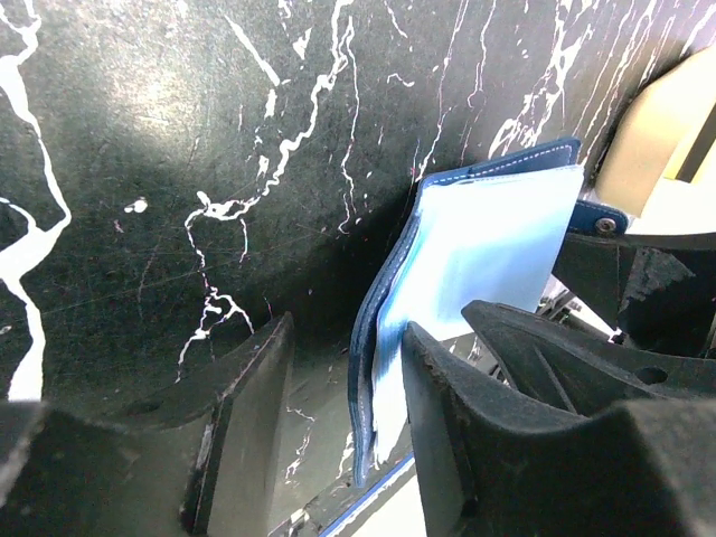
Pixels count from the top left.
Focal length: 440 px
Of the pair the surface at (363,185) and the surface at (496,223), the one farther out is the surface at (496,223).
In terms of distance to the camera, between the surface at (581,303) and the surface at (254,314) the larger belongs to the surface at (581,303).
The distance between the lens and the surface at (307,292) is 151 mm.
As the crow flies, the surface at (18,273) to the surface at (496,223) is 148 mm.
